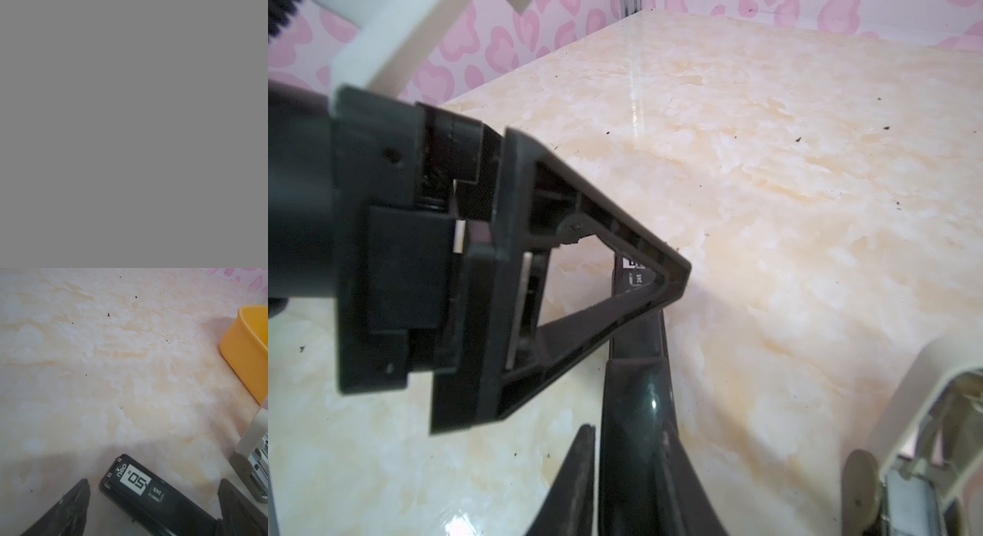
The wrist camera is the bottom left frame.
| fingertip-to-white label at (135, 480) distance | 0.02 meters |
